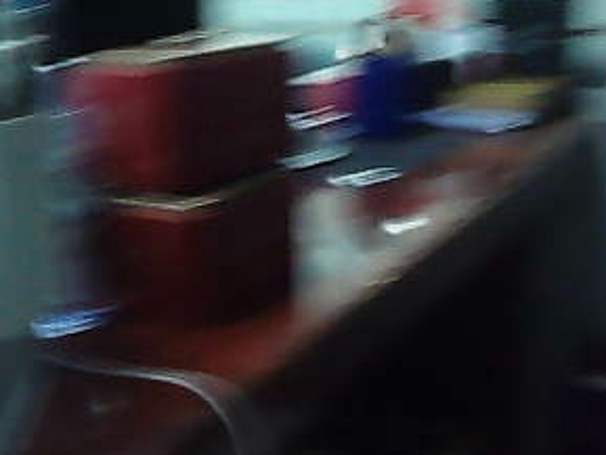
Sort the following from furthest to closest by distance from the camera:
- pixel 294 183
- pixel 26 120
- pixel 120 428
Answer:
1. pixel 294 183
2. pixel 120 428
3. pixel 26 120

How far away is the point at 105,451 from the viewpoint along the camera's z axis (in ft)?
1.609

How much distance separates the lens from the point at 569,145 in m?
1.232

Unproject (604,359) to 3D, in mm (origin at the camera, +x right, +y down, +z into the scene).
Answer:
(420, 186, 1364)

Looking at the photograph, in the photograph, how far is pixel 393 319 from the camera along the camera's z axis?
76.3 centimetres

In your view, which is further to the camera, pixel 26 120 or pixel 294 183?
pixel 294 183

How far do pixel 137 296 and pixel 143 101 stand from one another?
13.7cm

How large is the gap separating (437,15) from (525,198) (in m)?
0.463

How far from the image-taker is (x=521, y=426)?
57.07 inches

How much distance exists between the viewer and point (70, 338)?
2.069 ft

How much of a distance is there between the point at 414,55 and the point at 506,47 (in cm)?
15.2

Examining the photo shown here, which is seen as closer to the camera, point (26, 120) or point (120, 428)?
point (26, 120)

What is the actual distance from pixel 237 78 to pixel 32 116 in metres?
0.296

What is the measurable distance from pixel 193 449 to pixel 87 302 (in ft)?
0.598

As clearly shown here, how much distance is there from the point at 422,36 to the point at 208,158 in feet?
2.522

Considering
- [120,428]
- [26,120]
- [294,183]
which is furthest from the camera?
[294,183]

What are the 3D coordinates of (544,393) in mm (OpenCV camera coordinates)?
(355, 245, 1430)

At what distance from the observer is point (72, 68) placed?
2.101 ft

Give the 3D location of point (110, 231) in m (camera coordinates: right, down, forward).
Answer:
(-0.134, 0.003, 0.653)

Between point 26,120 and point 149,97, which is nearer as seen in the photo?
point 26,120

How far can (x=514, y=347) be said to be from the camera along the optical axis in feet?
4.565

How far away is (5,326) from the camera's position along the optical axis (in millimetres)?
398

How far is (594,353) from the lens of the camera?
1392 millimetres
